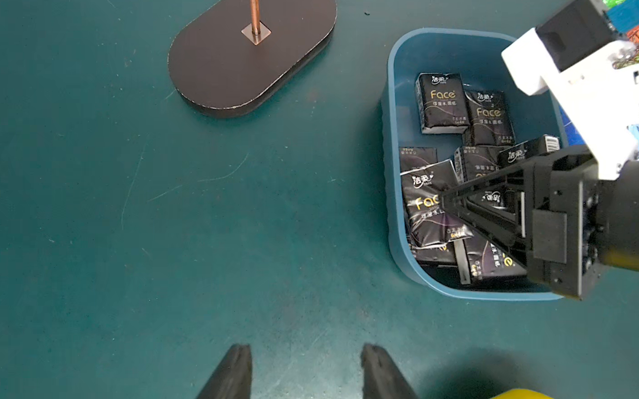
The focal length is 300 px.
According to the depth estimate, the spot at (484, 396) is 27.9 centimetres from the camera.
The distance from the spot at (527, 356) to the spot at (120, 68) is 49.8 centimetres.
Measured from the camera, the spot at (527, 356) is 29.2 centimetres away.
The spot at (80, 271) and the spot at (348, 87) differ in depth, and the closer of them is the spot at (80, 271).
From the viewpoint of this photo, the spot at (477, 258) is 26.7 centimetres away.
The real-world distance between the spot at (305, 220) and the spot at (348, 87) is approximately 15.6 centimetres.
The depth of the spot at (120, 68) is 32.8 centimetres.
